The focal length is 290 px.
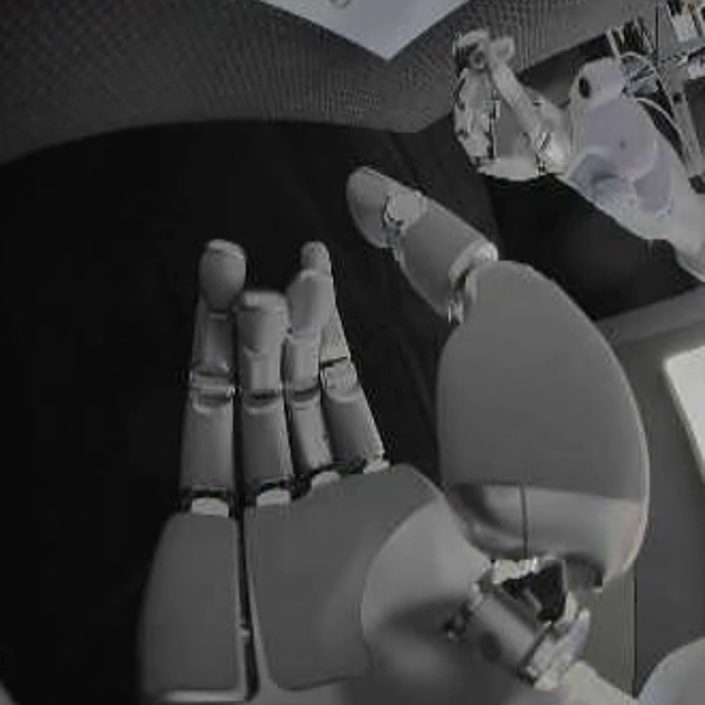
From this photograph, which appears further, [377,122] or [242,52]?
[377,122]

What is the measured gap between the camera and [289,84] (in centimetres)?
25.4

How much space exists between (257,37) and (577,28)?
57.4cm

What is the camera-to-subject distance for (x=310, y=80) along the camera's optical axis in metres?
0.27

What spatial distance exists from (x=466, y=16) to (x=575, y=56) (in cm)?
105.5

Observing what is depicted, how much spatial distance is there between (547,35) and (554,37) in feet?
0.10

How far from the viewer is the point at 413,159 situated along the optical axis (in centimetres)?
140.7

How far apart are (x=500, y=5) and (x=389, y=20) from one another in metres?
0.17

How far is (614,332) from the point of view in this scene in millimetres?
2193

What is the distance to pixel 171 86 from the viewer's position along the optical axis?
168mm

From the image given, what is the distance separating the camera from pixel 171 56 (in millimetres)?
141

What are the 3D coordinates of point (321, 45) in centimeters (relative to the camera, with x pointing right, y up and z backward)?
(-3.9, 23.7, -21.5)

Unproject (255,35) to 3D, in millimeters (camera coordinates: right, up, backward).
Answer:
(-87, 198, -166)

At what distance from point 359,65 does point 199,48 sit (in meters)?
0.20

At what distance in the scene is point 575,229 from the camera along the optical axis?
2.16m

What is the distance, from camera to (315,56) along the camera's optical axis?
0.23 m

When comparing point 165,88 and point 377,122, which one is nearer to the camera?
point 165,88

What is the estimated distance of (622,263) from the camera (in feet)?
6.56

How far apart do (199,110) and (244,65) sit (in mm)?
60

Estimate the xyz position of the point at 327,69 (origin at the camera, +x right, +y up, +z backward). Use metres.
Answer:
(-0.036, 0.252, -0.259)
